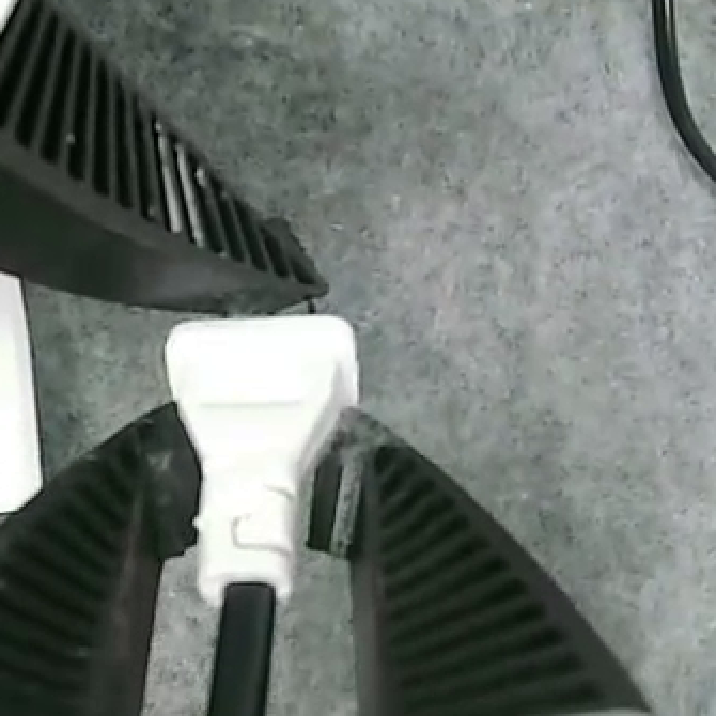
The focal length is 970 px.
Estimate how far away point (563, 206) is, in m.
0.236
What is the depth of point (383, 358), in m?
0.223
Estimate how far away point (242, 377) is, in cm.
12.4
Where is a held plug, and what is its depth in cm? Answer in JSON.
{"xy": [257, 402], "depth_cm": 12.3}
